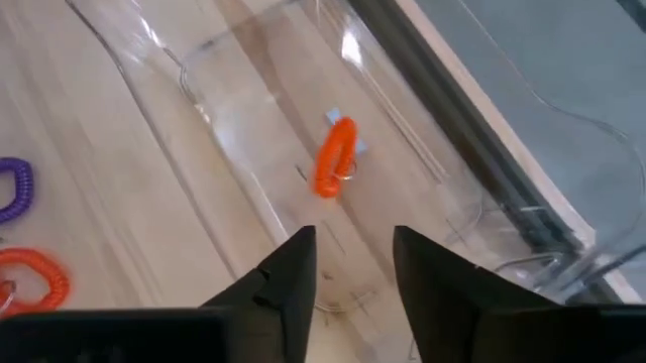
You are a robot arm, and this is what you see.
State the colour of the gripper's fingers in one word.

Black

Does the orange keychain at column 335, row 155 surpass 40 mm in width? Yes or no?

no

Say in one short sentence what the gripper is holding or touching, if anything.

The gripper doesn't appear to be holding anything.

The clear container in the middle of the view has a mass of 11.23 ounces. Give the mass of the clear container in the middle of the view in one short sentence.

The clear container has a mass of 11.23 ounces.

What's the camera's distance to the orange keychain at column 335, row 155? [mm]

226 mm

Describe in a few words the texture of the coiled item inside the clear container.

Ridged, spiral coils

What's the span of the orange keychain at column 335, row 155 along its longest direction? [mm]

57 mm

